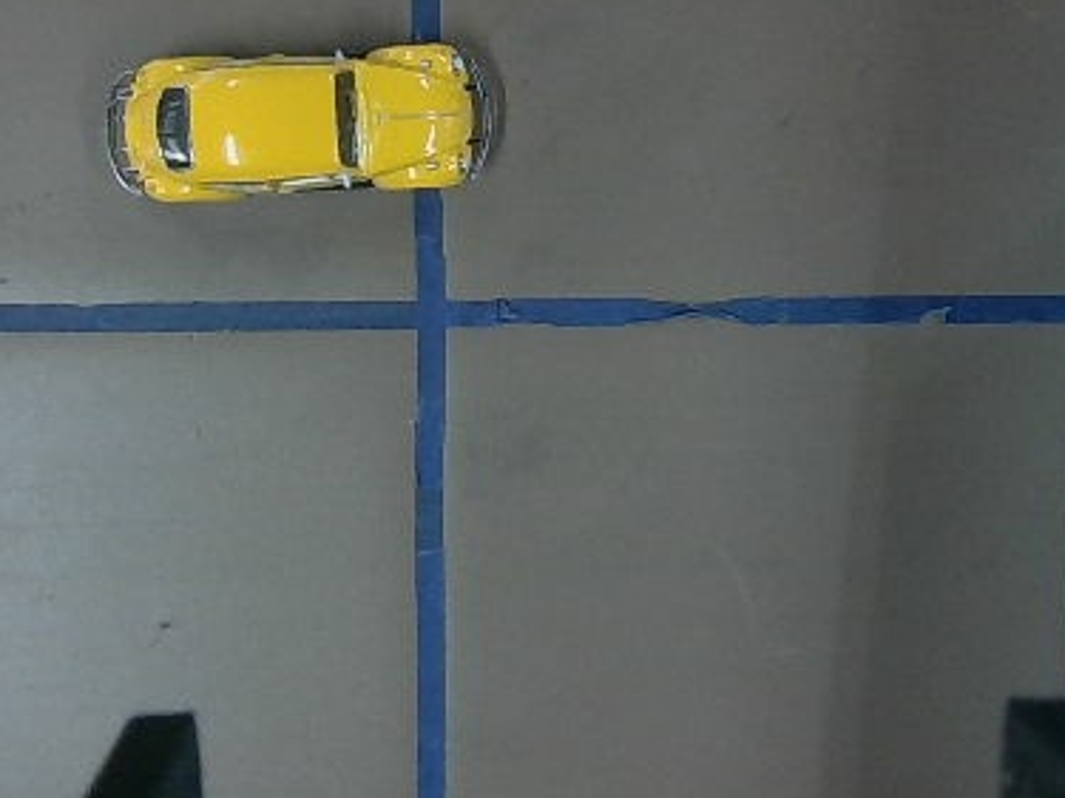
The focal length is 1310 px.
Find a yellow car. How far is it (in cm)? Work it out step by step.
Position in the image: (208, 132)
Opposite edges: (298, 56), (306, 190)
Size in pixels = √((306 − 298)² + (190 − 56)²) = 134 px
Real size ≈ 4.3 cm
Depth = focal length × real size ÷ size in pixels = 1310 × 4.3 ÷ 134 = 42.0 cm
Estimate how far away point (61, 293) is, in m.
0.454
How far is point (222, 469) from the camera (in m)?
0.461
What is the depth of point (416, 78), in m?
0.427
